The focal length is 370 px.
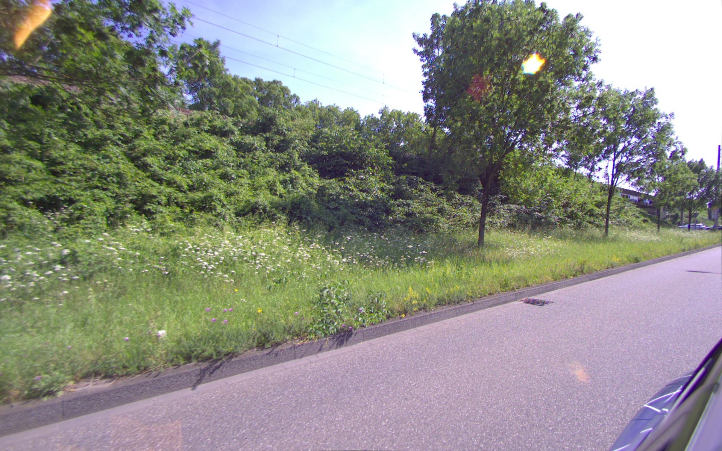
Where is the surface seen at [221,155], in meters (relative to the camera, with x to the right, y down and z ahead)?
(-4.84, -2.27, 13.40)

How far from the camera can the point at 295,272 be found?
7.09m

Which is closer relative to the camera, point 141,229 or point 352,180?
point 141,229

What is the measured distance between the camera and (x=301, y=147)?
1750 centimetres

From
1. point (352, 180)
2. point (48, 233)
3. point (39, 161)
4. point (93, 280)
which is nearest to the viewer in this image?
point (93, 280)

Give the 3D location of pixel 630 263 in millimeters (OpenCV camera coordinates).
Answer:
(9246, 1365, 12604)

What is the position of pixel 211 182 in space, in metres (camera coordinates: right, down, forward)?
(-4.63, -1.19, 11.99)

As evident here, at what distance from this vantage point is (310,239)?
31.4 feet

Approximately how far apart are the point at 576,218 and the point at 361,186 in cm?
1952

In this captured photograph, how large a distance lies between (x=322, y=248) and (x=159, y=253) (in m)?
3.94

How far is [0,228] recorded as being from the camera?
7.91 meters

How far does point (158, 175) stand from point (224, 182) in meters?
1.94

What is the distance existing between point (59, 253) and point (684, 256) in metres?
22.7

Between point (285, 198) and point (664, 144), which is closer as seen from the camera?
point (285, 198)

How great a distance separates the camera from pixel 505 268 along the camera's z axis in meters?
8.67

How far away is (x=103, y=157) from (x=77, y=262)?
19.8 ft

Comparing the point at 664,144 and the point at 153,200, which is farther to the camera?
the point at 664,144

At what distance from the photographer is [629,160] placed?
2050 centimetres

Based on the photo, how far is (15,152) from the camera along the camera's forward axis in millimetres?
10193

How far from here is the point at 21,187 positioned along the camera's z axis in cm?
929

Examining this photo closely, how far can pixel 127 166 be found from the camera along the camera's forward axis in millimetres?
11038

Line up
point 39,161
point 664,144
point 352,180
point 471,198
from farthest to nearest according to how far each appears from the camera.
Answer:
1. point 664,144
2. point 471,198
3. point 352,180
4. point 39,161

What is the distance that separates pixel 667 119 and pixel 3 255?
2798cm
